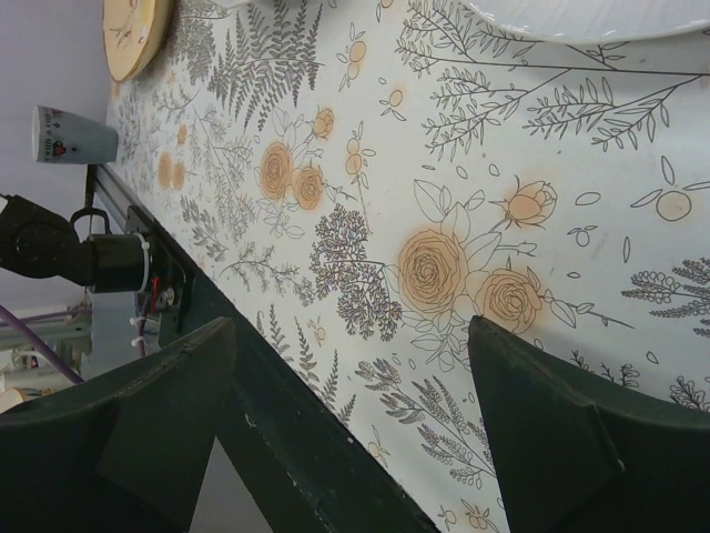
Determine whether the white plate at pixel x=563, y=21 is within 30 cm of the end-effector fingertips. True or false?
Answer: True
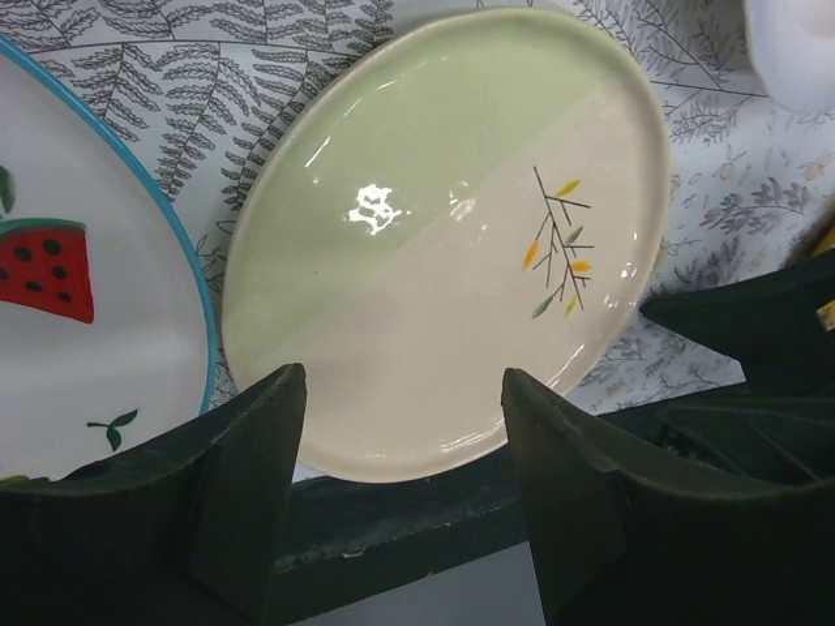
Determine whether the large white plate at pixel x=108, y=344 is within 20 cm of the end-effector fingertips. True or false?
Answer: True
